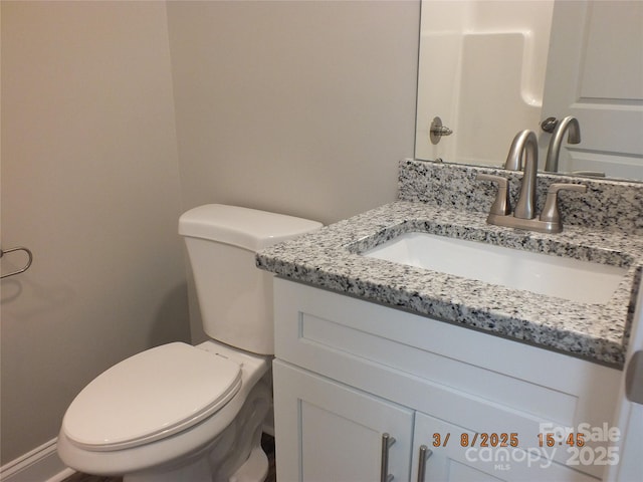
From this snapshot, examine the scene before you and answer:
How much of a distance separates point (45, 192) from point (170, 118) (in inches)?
19.2

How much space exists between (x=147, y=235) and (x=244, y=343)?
1.82 ft

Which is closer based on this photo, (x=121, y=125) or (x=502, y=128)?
(x=502, y=128)

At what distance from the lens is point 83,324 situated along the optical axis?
1676 millimetres

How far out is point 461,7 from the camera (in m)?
1.23

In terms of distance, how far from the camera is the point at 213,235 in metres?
1.50

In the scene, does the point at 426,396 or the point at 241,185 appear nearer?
the point at 426,396

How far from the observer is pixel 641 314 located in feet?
1.61

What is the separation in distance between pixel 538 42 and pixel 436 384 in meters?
0.78

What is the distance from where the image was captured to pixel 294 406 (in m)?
1.09

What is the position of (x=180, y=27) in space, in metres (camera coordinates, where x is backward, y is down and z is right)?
(-1.69, -0.68, -0.45)

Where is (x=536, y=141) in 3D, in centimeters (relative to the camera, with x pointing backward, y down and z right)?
(-112, -21, 46)

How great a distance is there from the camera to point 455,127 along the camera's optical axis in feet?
4.29

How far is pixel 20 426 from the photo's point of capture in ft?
5.14

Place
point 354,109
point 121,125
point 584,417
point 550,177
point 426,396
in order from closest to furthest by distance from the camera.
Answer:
point 584,417
point 426,396
point 550,177
point 354,109
point 121,125

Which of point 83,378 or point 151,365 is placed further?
point 83,378

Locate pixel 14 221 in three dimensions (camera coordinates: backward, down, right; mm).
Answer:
(-1450, -54, -842)

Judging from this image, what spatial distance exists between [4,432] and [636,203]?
5.72 ft

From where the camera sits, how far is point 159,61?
1.72 metres

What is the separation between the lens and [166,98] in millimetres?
1774

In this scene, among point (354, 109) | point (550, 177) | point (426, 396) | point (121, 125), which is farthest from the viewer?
point (121, 125)

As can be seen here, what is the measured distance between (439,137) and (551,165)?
0.28 m

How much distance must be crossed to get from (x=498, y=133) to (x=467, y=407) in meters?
0.68
